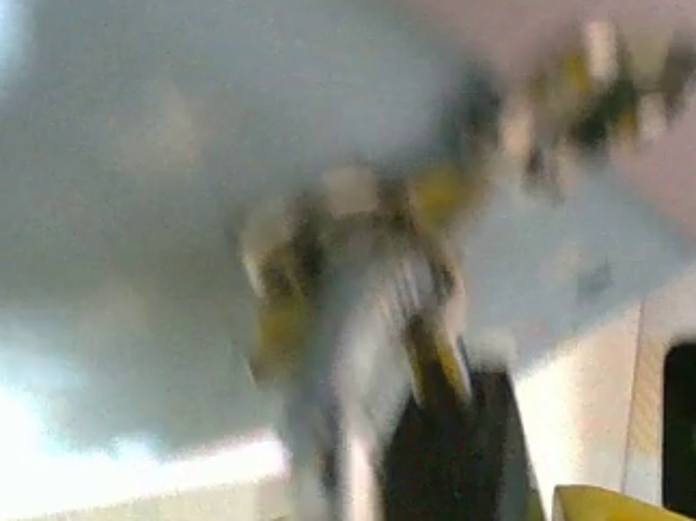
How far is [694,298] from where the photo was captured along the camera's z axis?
0.631m

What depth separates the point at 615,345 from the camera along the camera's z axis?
531 mm

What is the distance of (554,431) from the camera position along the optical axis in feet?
1.457

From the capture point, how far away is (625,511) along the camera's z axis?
0.081 m

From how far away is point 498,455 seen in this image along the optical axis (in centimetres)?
7.0

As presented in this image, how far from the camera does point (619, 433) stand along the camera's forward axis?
0.556 metres

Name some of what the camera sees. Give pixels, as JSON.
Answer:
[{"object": "pale blue tin", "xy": [115, 18]}]

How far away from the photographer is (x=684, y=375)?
17.1cm

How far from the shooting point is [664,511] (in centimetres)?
8.0
